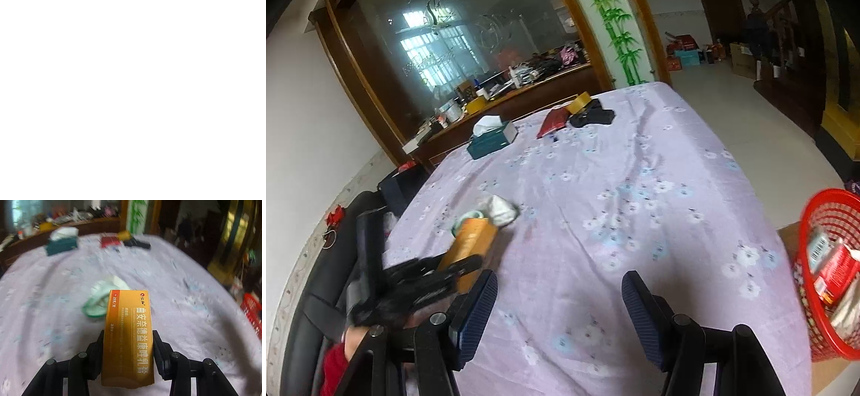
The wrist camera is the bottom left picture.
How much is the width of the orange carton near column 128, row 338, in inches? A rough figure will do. about 2 in
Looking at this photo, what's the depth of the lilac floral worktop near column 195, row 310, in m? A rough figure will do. about 0.22 m
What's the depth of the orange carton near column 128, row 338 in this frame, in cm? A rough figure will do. about 10 cm
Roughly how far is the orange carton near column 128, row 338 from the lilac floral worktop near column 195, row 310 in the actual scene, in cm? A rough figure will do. about 19 cm
